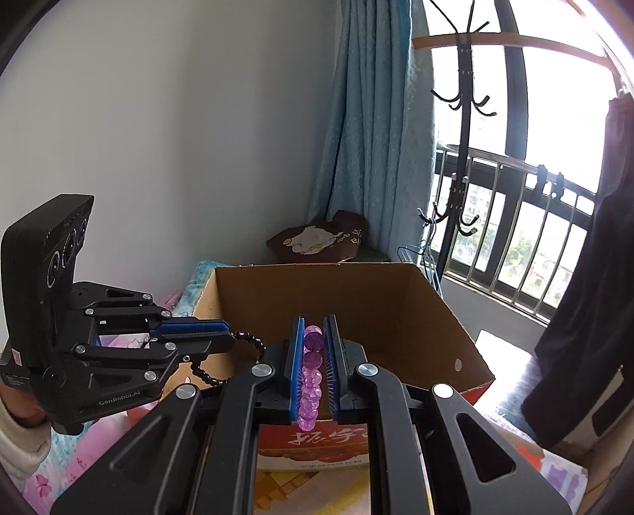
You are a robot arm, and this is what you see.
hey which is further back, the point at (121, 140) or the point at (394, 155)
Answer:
The point at (394, 155).
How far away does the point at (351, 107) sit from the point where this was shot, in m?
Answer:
0.909 m.
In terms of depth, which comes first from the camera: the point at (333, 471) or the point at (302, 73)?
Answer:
The point at (333, 471).
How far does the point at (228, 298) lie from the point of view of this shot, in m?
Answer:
0.365 m.
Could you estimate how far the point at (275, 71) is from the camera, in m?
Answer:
0.815 m.
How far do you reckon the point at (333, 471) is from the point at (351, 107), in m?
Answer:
1.201 m.
